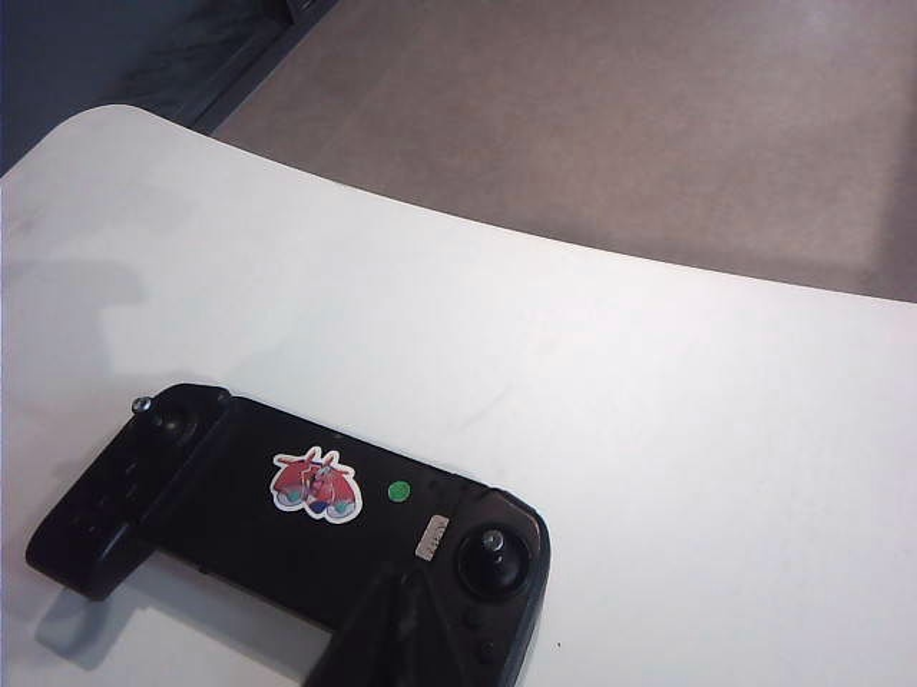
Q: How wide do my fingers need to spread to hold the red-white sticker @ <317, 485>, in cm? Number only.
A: 3.0
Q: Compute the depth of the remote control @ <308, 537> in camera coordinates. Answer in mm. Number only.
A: 286
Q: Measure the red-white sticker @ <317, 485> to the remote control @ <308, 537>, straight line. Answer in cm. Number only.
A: 2.4
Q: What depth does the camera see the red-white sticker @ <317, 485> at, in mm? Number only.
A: 300
